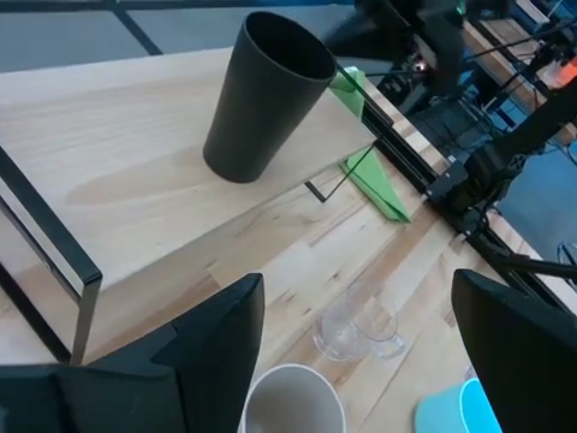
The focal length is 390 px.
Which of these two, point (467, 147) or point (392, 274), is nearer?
point (392, 274)

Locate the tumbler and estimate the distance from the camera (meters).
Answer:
(267, 96), 0.283 meters

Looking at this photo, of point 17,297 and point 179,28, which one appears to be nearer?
point 17,297

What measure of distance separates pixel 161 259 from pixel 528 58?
90.15 inches

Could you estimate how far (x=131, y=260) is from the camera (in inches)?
11.07

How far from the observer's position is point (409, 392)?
0.498 m

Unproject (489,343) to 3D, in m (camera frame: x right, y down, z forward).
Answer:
(0.045, 0.028, 0.083)

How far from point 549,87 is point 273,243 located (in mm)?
1979

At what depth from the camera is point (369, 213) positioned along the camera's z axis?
674 mm

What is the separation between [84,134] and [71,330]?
184 millimetres

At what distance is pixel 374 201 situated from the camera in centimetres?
69.2

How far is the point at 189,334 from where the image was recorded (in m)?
0.070

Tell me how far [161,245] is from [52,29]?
1.913 metres

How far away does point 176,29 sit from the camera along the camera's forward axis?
7.089 ft

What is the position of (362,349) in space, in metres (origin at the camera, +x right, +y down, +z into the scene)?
(0.098, 0.175, 0.505)

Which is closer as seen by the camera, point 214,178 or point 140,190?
point 140,190

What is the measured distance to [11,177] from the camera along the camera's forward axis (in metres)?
0.247

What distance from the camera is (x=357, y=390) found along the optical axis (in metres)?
0.468
